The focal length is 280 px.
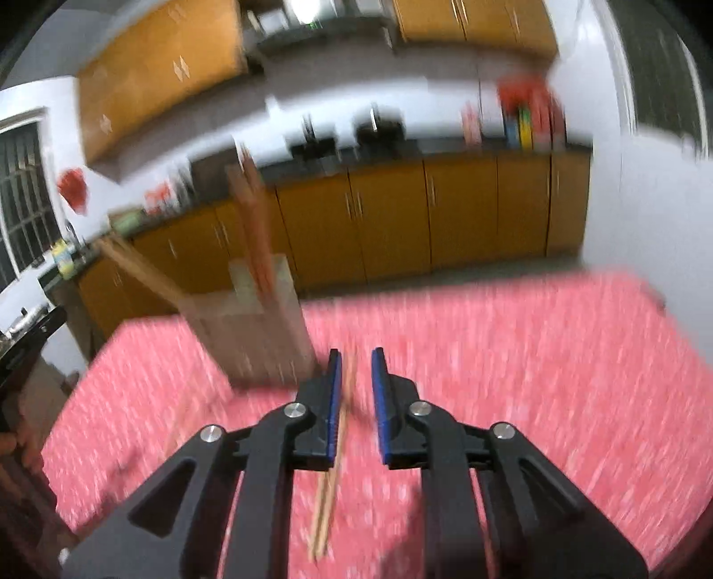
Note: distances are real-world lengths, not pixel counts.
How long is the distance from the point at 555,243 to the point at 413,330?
5.455 feet

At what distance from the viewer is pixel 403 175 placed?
1272mm

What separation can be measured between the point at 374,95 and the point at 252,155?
3.136 feet

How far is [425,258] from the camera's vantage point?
4.979 ft

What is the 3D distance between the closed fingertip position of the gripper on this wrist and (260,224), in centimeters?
11.7

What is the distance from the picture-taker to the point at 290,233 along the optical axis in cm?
143.4

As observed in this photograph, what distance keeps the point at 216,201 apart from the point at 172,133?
1043mm

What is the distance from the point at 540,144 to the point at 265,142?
1840 millimetres

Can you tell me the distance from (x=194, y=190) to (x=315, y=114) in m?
1.065

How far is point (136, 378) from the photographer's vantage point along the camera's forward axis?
0.364 metres

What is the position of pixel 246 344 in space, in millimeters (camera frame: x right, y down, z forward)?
(-122, 61, 287)

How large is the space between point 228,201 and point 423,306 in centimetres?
130.3

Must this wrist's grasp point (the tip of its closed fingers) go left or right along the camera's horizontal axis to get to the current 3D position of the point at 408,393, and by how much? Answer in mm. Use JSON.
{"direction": "right", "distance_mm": 17}

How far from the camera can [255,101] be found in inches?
58.77

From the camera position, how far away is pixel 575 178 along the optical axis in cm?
118.7

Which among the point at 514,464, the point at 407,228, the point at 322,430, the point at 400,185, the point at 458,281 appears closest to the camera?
the point at 514,464

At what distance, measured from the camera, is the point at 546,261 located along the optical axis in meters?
1.548

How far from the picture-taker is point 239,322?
26.6cm

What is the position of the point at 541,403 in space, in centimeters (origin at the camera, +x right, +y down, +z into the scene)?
(20.7, 12.6, 23.3)

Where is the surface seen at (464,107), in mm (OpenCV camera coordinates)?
(769, -1289, 1500)

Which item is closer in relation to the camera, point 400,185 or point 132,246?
point 400,185

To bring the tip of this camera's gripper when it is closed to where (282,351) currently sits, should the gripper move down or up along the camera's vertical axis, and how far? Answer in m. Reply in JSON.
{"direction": "down", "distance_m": 0.031}

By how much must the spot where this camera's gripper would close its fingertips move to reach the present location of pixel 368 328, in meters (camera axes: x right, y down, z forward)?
(0.018, 0.019, 0.273)

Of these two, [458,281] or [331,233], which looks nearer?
[331,233]

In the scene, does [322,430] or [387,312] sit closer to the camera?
[322,430]

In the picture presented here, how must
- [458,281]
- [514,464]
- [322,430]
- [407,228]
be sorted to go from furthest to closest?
[458,281] → [407,228] → [322,430] → [514,464]

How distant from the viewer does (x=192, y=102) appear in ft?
4.352
